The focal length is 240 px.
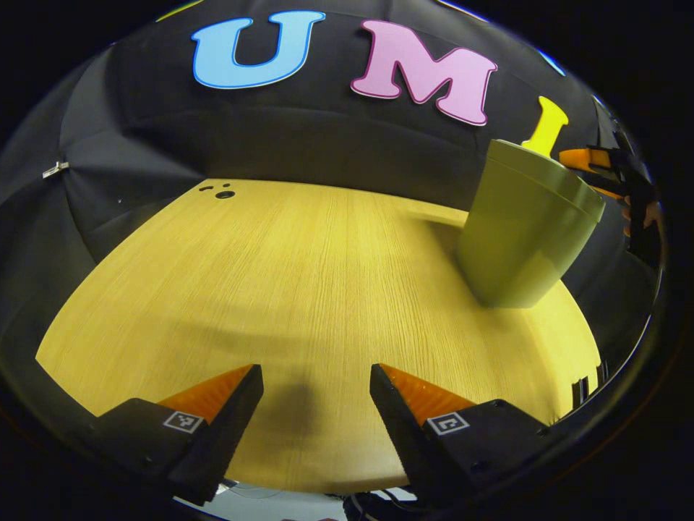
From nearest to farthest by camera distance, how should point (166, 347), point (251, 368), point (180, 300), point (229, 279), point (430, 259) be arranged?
point (251, 368) → point (166, 347) → point (180, 300) → point (229, 279) → point (430, 259)

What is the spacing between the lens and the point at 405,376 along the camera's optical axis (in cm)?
12.6

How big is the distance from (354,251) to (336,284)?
0.101 metres

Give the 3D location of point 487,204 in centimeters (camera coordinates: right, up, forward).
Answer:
(25.2, 11.2, 34.5)

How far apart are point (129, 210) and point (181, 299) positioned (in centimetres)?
54.0

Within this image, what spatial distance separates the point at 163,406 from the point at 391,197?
0.715 m

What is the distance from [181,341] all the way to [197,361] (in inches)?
1.48

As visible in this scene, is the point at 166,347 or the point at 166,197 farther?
the point at 166,197

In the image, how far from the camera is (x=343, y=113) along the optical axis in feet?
1.461

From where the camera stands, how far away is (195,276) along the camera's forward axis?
29.1 centimetres

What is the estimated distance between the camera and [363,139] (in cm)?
50.0

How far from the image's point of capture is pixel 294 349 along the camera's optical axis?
234 mm

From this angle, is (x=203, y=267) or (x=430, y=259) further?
(x=430, y=259)

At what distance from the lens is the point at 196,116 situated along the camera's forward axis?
0.389m

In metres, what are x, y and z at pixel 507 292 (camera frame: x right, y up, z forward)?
(0.270, -0.056, 0.313)

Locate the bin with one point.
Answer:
(528, 231)

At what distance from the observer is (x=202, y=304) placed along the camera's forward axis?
0.253 metres

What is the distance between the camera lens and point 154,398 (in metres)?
0.131
